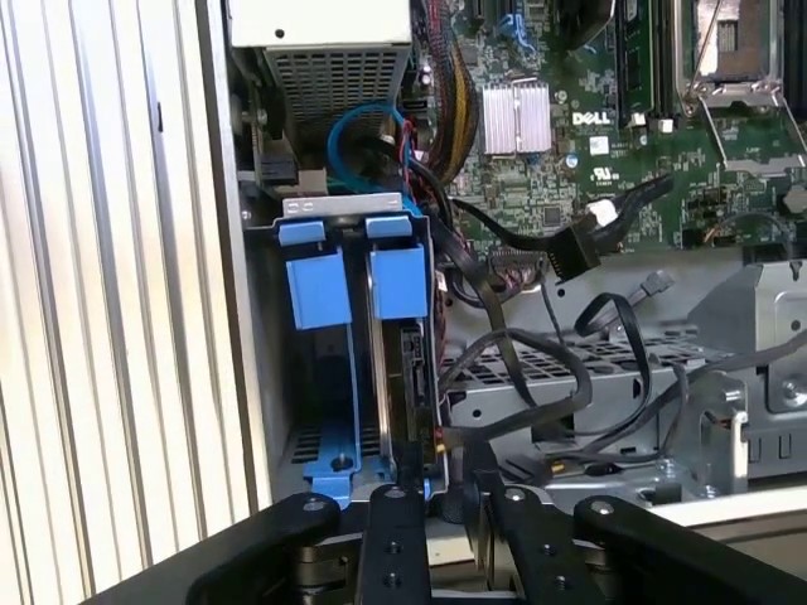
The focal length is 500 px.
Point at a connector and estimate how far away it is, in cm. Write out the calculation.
Location: (573, 255)
Edges: (550, 261), (594, 242)
Span in pixels = sqrt((594 - 550)^2 + (261 - 242)^2) = 48 px
True span: about 1.4 cm
Depth = focal length * true span / span in pixels = 500 * 1.4 / 48 = 14.6 cm
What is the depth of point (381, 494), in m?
0.113
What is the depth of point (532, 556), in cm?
8.5
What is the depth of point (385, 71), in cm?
19.6
